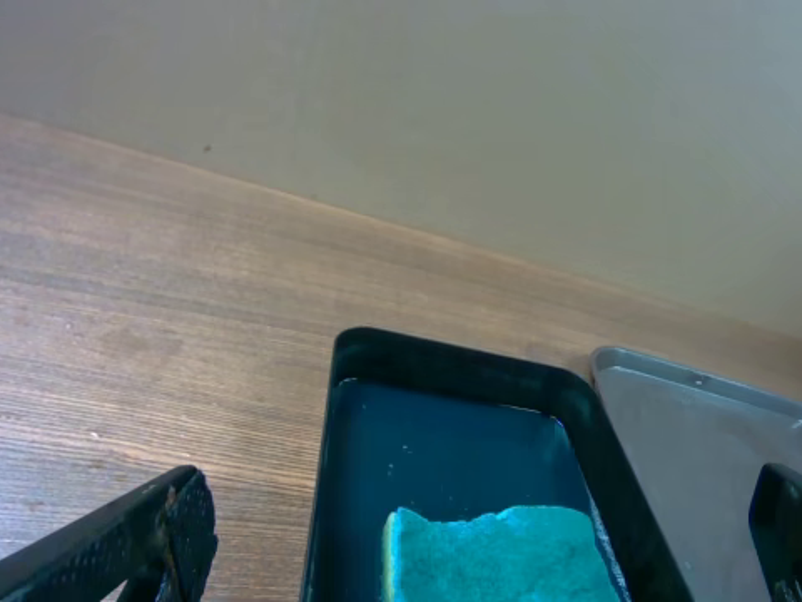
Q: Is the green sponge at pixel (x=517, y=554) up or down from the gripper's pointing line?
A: down
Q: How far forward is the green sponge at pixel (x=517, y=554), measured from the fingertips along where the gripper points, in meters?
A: 0.11 meters
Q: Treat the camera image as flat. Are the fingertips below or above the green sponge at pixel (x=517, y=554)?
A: above
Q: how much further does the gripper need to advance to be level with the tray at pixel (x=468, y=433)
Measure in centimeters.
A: 22 centimeters
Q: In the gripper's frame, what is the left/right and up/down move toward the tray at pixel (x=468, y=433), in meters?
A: left: 0.01 meters / down: 0.17 meters
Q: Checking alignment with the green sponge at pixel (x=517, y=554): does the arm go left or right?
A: right
